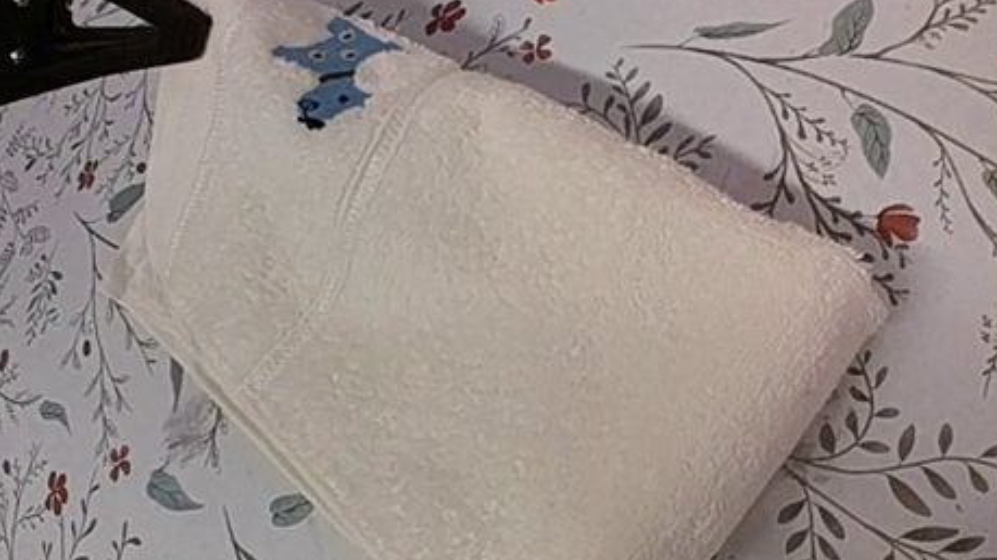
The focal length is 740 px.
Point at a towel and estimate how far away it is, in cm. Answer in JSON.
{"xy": [522, 350], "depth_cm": 18.2}
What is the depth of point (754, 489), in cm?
14.6
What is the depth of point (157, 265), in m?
0.267
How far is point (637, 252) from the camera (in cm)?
16.7
